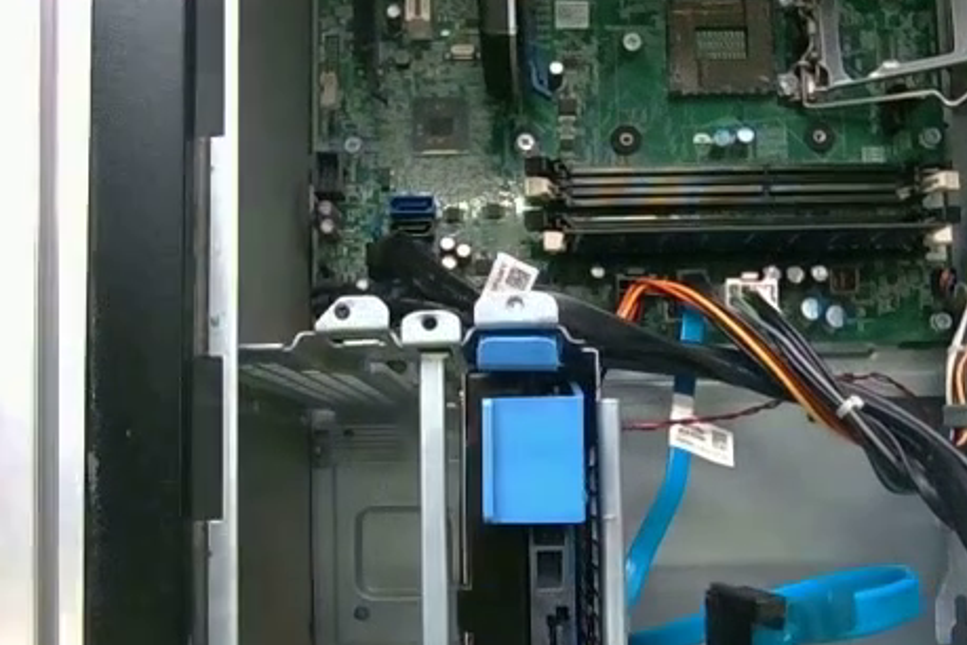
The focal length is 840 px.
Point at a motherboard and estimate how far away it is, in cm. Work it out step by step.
Pixel: (561, 83)
Opposite edges: (319, 124), (946, 124)
Size in pixels = 946 - 319 = 627 px
Actual size ~ 24.2 cm
Depth = focal length * actual size / size in pixels = 840 * 24.2 / 627 = 32.4 cm
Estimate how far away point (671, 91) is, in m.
0.32
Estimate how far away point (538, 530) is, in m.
0.18
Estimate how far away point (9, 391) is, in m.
0.33
